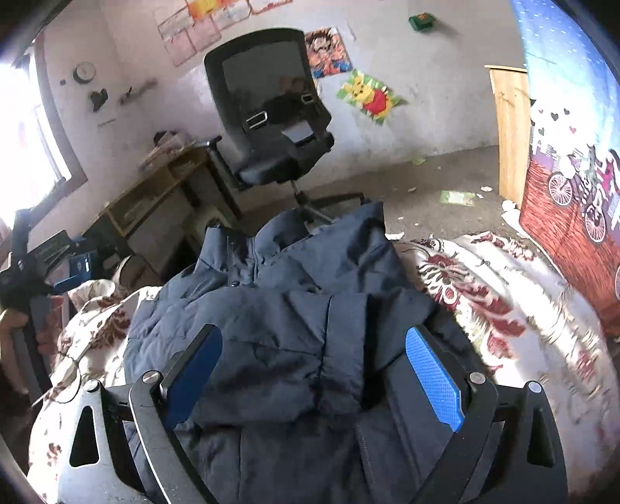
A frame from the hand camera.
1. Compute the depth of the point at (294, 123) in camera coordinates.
About 0.830 metres from the camera.
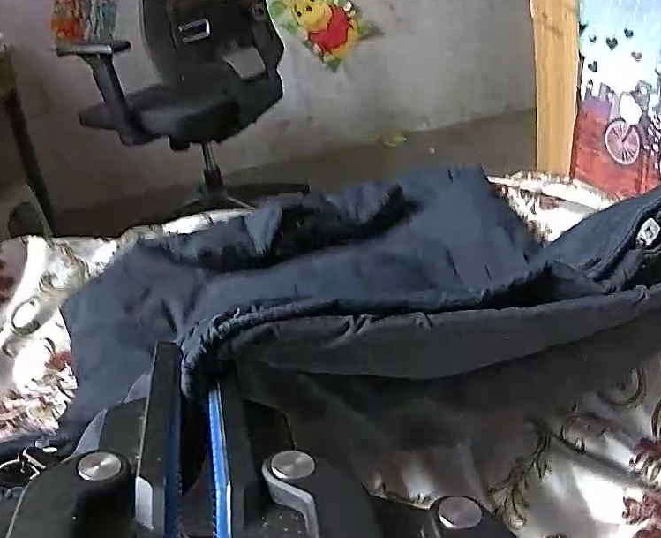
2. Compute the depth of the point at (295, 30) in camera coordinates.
About 2.146 metres from the camera.
